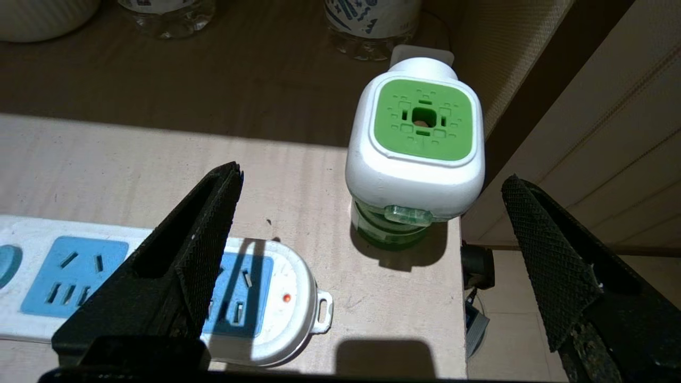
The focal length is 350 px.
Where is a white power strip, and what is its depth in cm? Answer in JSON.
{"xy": [289, 323], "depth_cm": 14.9}
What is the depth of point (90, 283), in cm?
15.5
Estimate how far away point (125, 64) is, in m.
0.267
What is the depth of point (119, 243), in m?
0.164
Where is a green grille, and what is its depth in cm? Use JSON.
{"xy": [433, 104], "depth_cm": 13.5}
